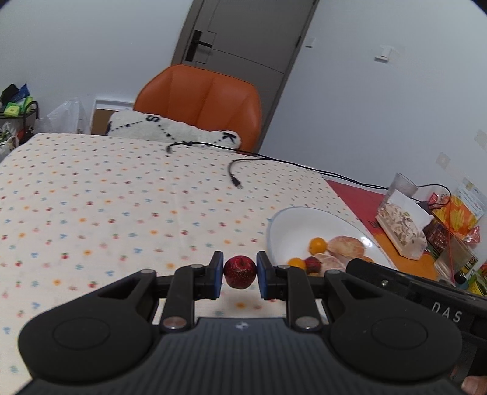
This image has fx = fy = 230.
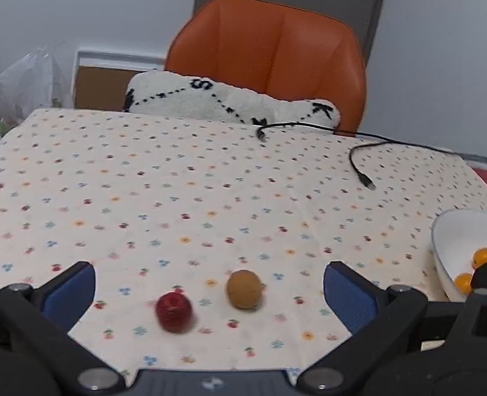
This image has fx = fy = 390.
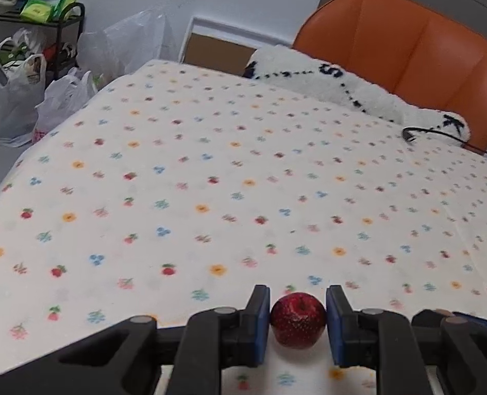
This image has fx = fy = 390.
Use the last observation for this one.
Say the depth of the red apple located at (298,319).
From the lens, the red apple located at (298,319) is about 0.142 m away.
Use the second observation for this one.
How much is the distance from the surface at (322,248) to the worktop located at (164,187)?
Between the surface at (322,248) and the worktop located at (164,187), the distance is 0.159 m.
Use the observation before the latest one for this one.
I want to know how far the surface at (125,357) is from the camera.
The estimated depth of the surface at (125,357) from the camera is 0.205 m.
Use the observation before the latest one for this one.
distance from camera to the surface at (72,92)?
The surface at (72,92) appears at a camera distance of 1.496 m.
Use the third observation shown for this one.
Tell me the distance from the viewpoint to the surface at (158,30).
The camera depth at the surface at (158,30) is 1.330 m.
